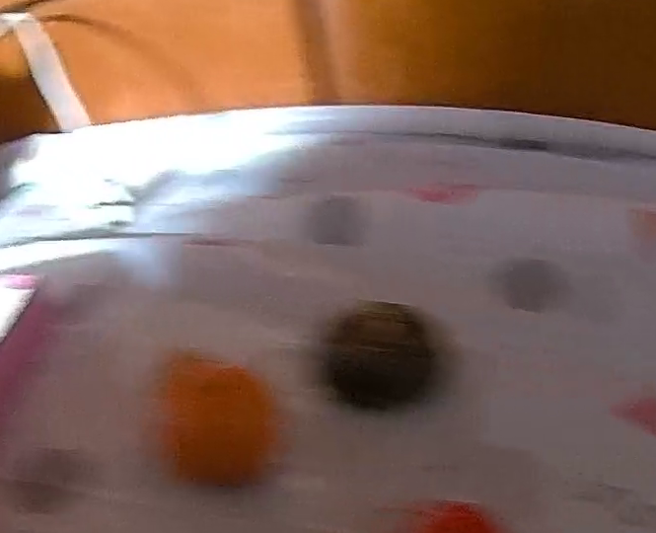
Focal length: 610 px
How far does the spot at column 112, row 202 lie from the point of view of this shot? 14.6 in.
What is the Euclidean distance between the spot at column 430, row 110 and the spot at column 475, row 7? 3.3 in.
Distance, the spot at column 148, row 430 to the spot at column 372, row 291? 4.6 in.
Taking 10 in as the threshold, is the spot at column 148, row 430 beyond it from the camera? (Y/N) N.
How far is the spot at column 430, row 110 from me, looking through this camera? 16.5 in.
